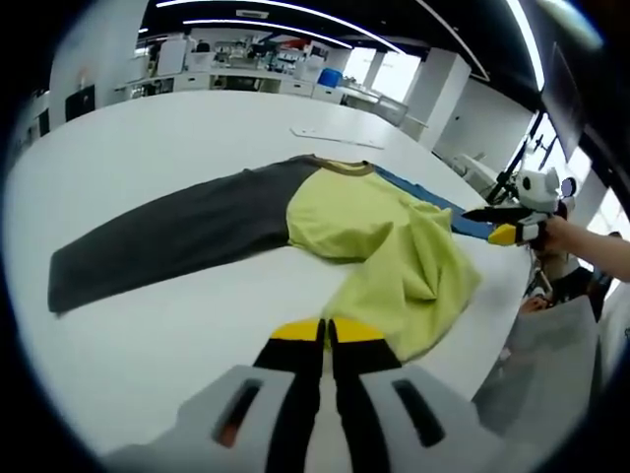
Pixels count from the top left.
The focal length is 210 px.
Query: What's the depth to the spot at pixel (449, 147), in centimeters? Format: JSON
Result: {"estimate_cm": 419.3}
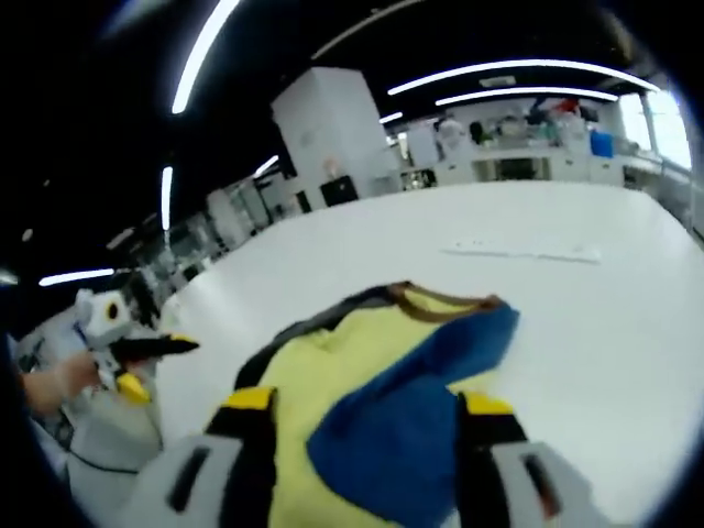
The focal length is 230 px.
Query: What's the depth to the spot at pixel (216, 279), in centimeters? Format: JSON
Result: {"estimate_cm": 92.1}
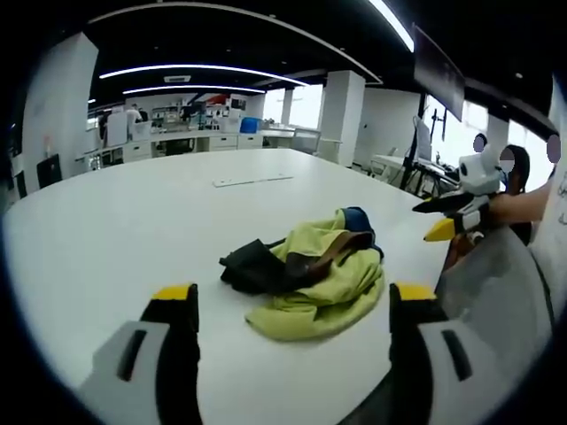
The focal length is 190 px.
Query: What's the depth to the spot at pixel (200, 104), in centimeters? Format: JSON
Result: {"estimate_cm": 483.9}
